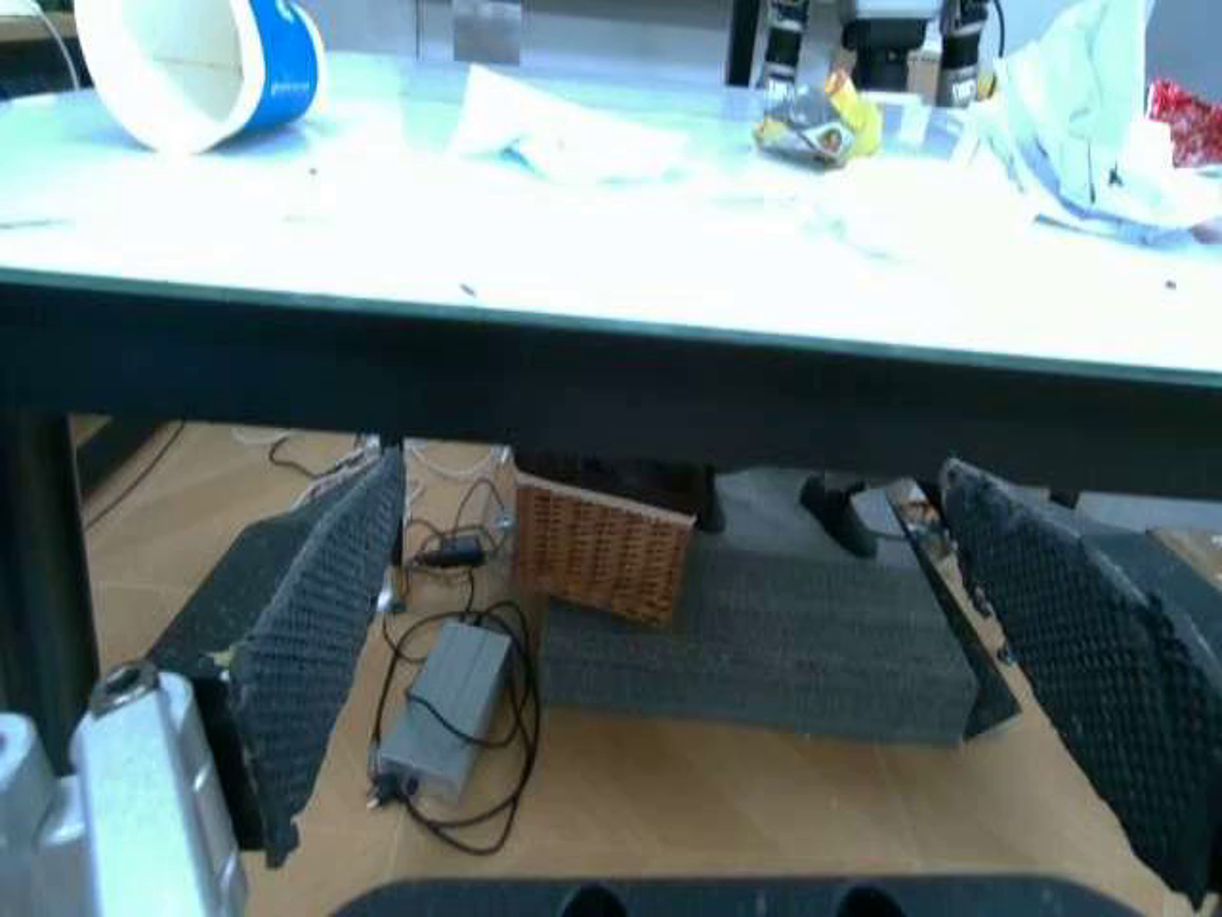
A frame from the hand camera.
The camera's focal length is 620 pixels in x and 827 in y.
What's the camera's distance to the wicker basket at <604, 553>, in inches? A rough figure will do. around 41 in
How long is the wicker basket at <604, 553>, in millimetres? around 283 mm
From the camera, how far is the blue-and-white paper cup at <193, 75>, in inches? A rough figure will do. around 13 in
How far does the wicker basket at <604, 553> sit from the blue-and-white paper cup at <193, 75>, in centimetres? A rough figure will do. around 80 cm
